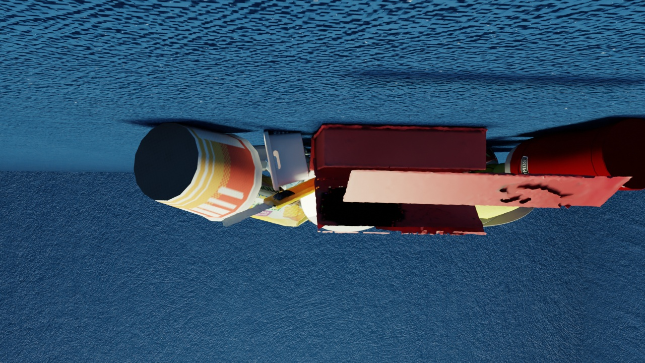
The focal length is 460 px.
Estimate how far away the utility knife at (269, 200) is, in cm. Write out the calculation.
Edge pixels: (222, 222), (314, 185)
Physical size parallel to the image plane ≈ 13.3 cm
Apparent size = √((314 - 222)² + (222 - 185)²) = 99 px
Distance from the camera = focal length × physical size / apparent size = 460 × 13.3 / 99 = 61.8 cm
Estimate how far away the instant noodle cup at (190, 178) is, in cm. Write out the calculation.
Edge pixels: (134, 170), (262, 170)
Physical size parallel to the image plane ≈ 16.5 cm
Apparent size = 262 - 134 = 128 px
Distance from the camera = focal length × physical size / apparent size = 460 × 16.5 / 128 = 59.3 cm
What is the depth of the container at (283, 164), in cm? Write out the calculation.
Edge pixels: (265, 130), (277, 189)
Physical size parallel to the image plane ≈ 8.7 cm
Apparent size = √((277 - 265)² + (189 - 130)²) = 60 px
Distance from the camera = focal length × physical size / apparent size = 460 × 8.7 / 60 = 66.7 cm
